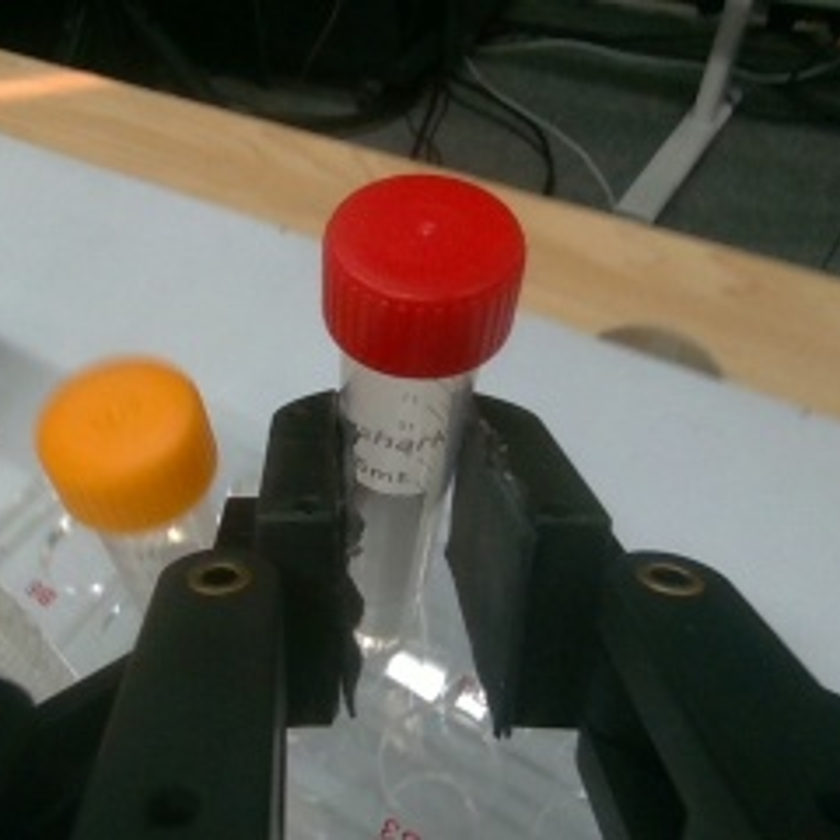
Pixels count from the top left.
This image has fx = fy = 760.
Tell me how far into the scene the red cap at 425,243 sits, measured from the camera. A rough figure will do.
about 6 cm
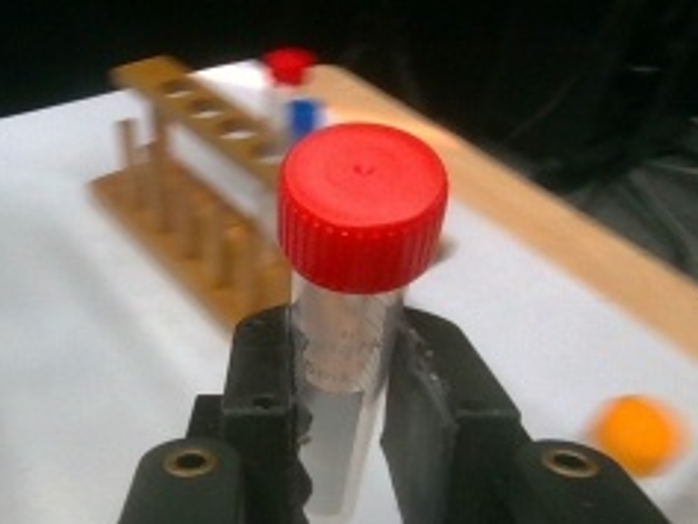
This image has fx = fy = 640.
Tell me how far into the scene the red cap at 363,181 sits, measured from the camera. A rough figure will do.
about 6 cm
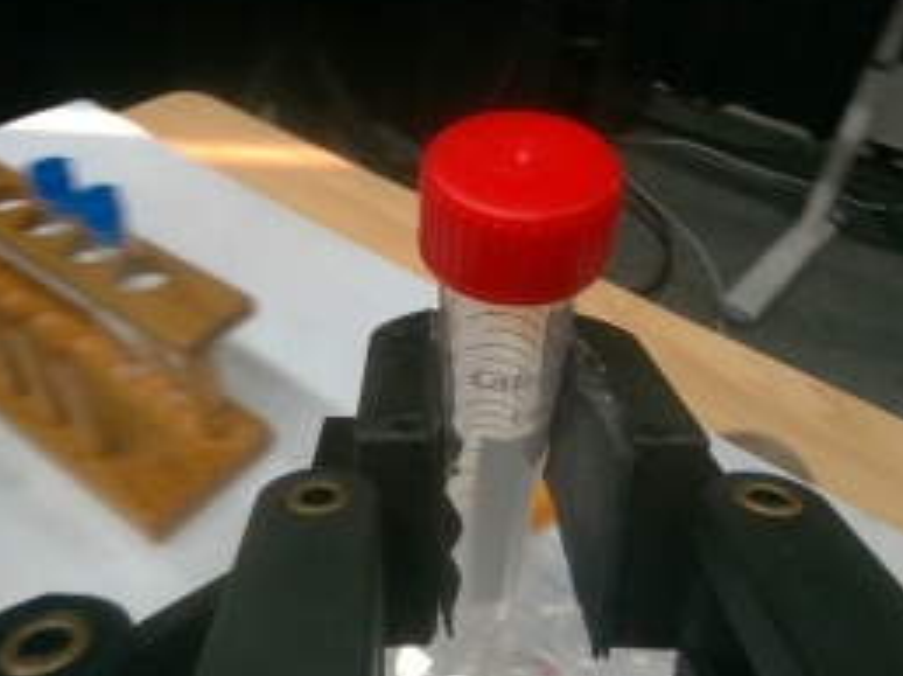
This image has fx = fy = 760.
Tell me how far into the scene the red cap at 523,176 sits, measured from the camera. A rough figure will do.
about 7 cm
